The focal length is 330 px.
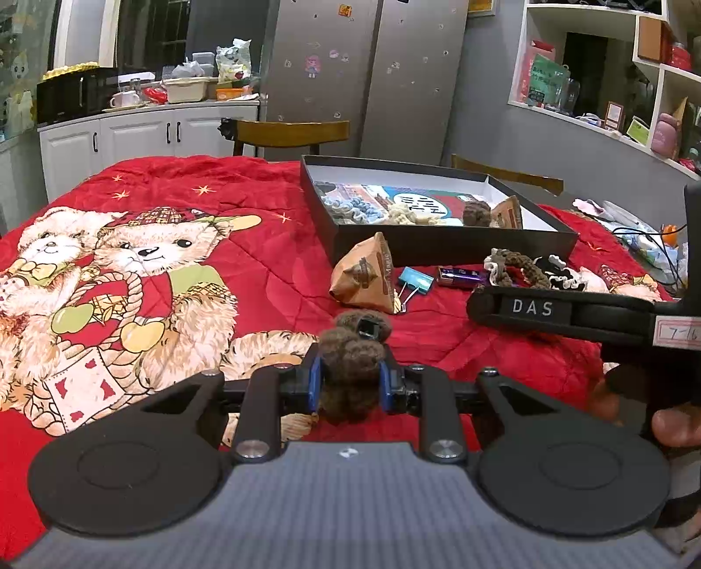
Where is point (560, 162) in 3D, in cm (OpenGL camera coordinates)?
(83.5, 45.2, -105.3)

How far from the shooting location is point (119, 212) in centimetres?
31.9

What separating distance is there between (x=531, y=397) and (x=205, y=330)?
0.186 metres

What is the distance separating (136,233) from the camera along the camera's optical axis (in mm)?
286

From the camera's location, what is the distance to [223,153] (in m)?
1.617

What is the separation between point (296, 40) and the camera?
1.123 m

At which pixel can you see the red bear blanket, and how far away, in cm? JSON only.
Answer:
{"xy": [263, 245], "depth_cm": 29.9}

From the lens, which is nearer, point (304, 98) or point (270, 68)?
point (270, 68)

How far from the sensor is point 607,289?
0.318m

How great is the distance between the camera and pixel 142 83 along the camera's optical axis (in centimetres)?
143.0

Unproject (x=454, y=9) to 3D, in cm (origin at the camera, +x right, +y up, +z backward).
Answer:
(53.2, 136.1, -119.6)

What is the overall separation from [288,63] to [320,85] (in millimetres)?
175

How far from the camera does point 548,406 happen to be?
0.228 ft

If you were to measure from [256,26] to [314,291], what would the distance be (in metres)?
2.151

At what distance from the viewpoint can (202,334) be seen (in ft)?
0.628

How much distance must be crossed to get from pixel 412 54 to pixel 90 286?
1.616m

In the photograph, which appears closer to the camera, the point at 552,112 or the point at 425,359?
the point at 425,359

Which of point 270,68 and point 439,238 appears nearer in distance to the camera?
point 439,238

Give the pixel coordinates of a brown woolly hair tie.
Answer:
[353,355]
